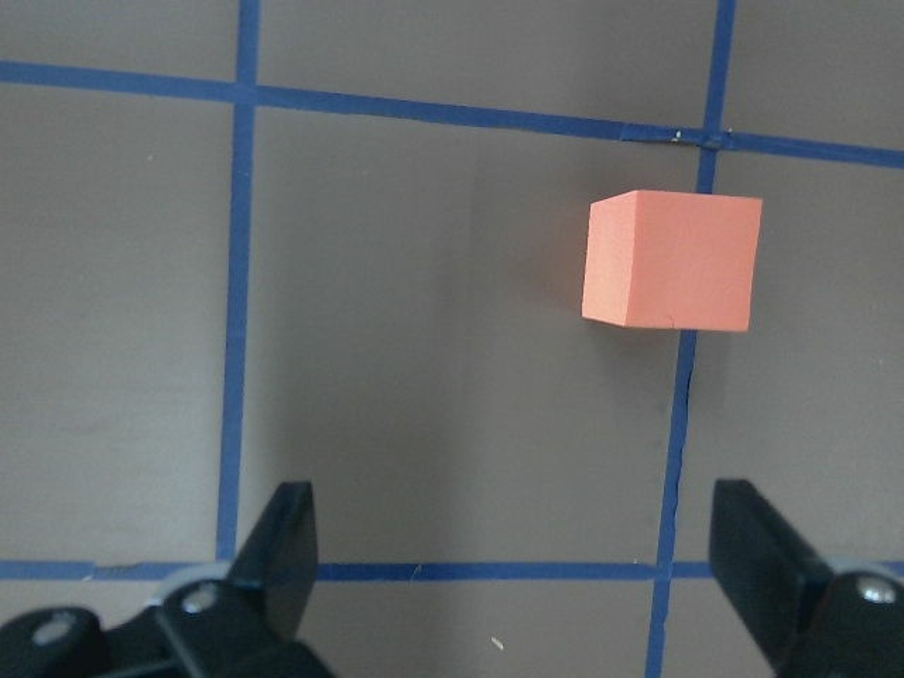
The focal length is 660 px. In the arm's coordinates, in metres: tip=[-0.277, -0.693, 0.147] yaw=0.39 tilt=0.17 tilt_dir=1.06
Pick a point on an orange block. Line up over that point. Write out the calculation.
Orange block: pixel (670, 254)
Where the gripper would land: (448, 380)
Offset right in the image ≈ 0.088 m
Offset up in the image ≈ 0.059 m
Image right, in the arm's axes = (cos(yaw), sin(yaw)) = (cos(0.39), sin(0.39)) = (0.925, 0.380)
Image up, in the arm's axes = (-sin(yaw), cos(yaw)) = (-0.380, 0.925)
Move = offset right · image right + offset up · image up = 0.088 · (0.925, 0.380) + 0.059 · (-0.380, 0.925) = (0.059, 0.088) m
Target = tip + move = (-0.277, -0.693) + (0.059, 0.088) = (-0.218, -0.605) m
Length of the move = √(0.059² + 0.088²) = 0.106 m
Lined up already (within 0.02 m)? 0.106 ≥ 0.02, so no
